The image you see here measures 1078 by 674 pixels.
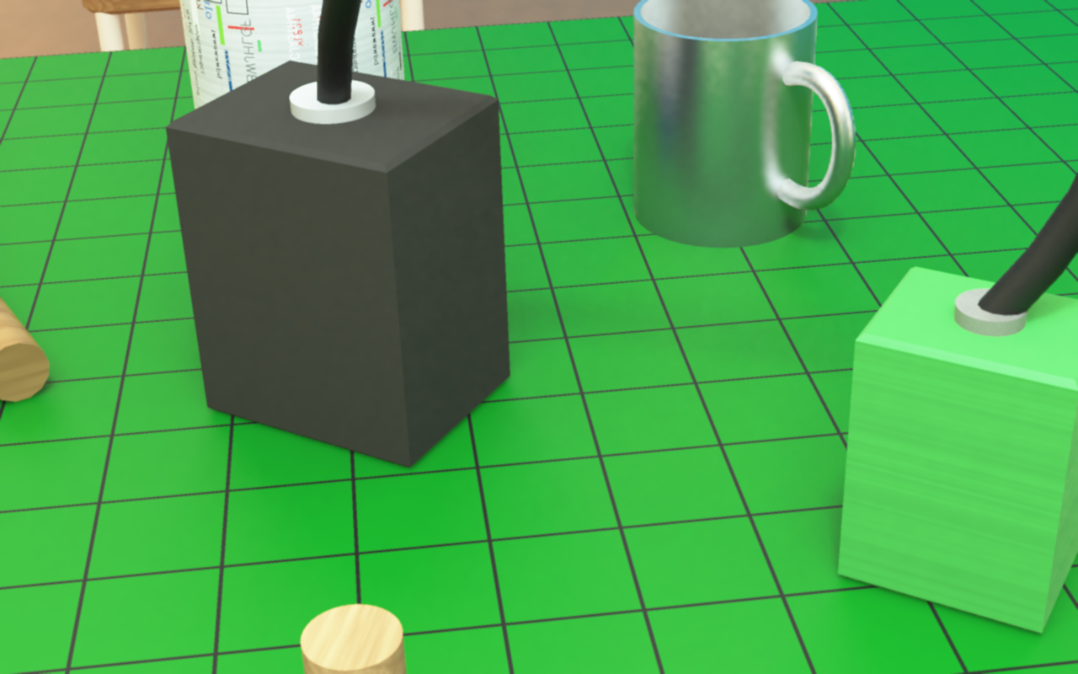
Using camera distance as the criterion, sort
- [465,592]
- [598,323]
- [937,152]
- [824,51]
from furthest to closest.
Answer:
1. [824,51]
2. [937,152]
3. [598,323]
4. [465,592]

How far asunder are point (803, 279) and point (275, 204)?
254mm

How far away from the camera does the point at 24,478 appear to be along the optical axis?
595 millimetres

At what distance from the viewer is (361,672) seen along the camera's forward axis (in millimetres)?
367

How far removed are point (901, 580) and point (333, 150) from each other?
0.23 metres

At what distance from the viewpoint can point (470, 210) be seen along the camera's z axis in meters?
0.59

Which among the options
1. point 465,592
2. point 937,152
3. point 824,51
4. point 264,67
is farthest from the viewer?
point 824,51

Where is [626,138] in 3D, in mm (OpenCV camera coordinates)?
(45, -103, 858)

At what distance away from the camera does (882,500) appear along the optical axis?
509 mm

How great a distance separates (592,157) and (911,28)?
272 millimetres

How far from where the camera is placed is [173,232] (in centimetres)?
77.4

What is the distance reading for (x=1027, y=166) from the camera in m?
0.81

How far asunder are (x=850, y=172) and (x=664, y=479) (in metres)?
0.19

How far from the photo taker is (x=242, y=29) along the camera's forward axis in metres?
0.64

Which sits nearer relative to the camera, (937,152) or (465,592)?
(465,592)

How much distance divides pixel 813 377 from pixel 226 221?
232 millimetres

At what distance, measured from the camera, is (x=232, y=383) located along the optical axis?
0.62m

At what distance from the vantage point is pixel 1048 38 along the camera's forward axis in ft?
3.20

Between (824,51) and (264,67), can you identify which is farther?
(824,51)

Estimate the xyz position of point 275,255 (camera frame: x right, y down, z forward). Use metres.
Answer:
(-0.092, -0.028, 0.577)

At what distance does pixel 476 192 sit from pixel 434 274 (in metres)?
0.04

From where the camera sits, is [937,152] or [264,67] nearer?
[264,67]

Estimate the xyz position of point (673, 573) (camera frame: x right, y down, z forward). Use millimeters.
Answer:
(44, 77, 536)
